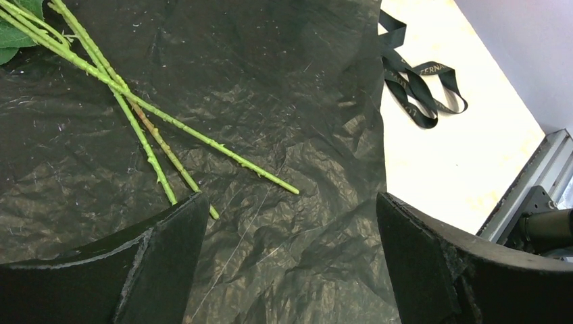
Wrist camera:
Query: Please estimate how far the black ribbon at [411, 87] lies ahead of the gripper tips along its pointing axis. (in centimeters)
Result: 26.6 cm
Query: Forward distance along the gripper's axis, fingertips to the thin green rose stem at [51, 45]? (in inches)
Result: 5.0 in
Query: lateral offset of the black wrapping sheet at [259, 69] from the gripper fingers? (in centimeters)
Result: 3.5 cm to the left
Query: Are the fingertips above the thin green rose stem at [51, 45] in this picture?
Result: no
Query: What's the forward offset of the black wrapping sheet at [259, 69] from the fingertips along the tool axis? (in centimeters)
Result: 20.1 cm
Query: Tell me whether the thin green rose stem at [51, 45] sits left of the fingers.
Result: yes
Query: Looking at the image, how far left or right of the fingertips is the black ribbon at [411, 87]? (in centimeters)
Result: 16.9 cm to the right
